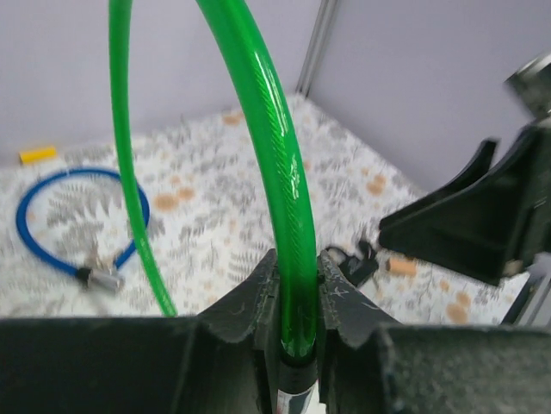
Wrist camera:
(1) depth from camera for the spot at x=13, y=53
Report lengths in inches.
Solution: About 21.1 in
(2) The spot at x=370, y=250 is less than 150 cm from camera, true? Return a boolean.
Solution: True
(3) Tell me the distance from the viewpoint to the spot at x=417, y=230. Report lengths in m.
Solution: About 0.238 m
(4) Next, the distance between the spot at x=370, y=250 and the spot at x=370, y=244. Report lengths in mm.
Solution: About 14 mm
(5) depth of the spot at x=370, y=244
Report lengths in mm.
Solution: About 661 mm
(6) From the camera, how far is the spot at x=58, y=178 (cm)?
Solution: About 62.9 cm
